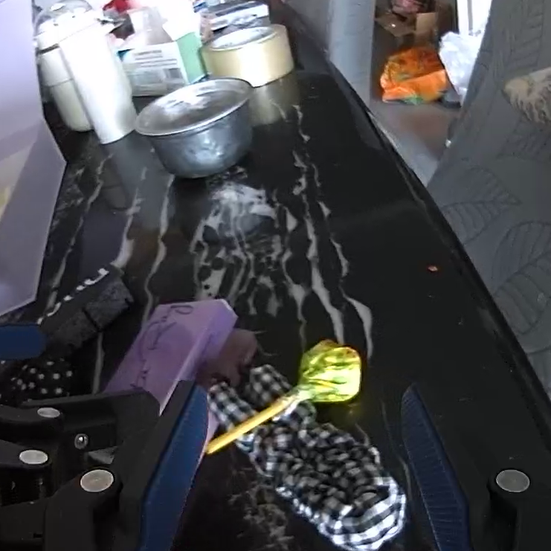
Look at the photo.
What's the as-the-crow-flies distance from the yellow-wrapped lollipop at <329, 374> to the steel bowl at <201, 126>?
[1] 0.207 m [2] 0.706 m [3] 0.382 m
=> [1]
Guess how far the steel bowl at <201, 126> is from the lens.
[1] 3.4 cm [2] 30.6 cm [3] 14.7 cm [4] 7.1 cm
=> [2]
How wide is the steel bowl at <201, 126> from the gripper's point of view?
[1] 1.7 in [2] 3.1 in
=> [2]
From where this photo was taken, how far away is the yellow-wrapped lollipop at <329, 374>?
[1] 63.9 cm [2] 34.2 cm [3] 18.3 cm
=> [3]
